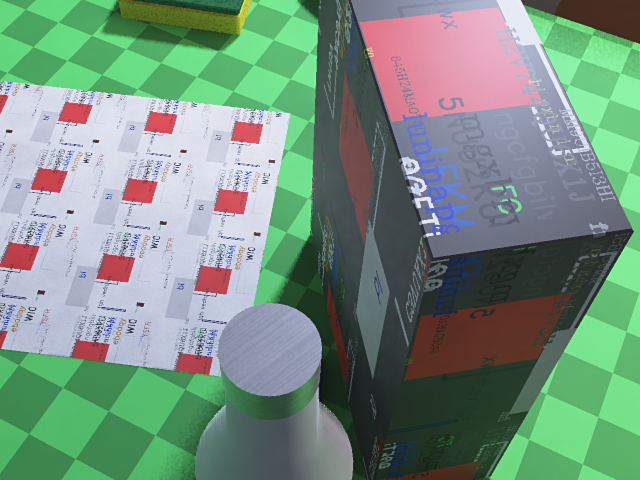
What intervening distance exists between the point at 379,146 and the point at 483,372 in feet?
0.336

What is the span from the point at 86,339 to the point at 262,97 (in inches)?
8.73

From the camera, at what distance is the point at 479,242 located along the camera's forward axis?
0.265 m

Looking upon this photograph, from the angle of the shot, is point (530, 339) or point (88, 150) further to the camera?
point (88, 150)

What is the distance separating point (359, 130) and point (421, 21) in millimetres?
49

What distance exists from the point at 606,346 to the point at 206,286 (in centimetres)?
24.6

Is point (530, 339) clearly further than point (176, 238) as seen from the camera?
No

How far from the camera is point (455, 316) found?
295 mm

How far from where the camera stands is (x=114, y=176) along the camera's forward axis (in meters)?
0.572

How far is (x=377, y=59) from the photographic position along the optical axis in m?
0.310

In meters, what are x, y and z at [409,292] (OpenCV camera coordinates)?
(0.031, 0.018, 0.296)

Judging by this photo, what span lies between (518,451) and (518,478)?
1.5cm

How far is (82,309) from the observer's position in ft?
1.683

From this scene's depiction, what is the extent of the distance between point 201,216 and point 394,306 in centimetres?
25.7

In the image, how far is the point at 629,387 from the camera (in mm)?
495

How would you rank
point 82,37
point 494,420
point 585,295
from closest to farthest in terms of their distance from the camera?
1. point 585,295
2. point 494,420
3. point 82,37

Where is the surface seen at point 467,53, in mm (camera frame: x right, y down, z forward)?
(55, -69, 313)

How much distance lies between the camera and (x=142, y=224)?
55.0cm

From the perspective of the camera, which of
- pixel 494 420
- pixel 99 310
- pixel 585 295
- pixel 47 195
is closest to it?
pixel 585 295

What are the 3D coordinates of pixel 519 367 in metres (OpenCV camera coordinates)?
(0.081, 0.052, 0.344)

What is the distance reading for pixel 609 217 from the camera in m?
0.272

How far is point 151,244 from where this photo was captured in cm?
54.1

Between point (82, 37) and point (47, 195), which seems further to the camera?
point (82, 37)
